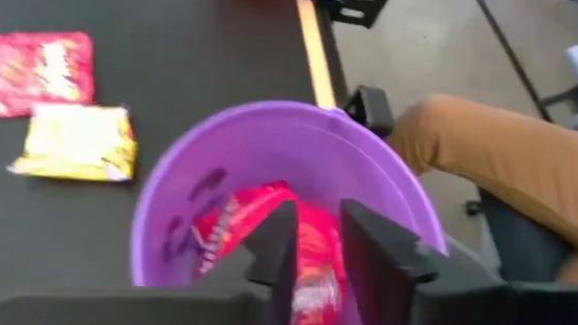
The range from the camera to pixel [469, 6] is 2077 millimeters.
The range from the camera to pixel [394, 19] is 1770 millimeters.
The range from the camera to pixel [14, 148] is 247 millimeters.
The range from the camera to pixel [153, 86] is 308 millimeters.
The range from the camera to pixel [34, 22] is 305 millimeters.
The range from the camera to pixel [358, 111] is 308 millimeters.
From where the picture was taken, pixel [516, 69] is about 1860 millimeters away.
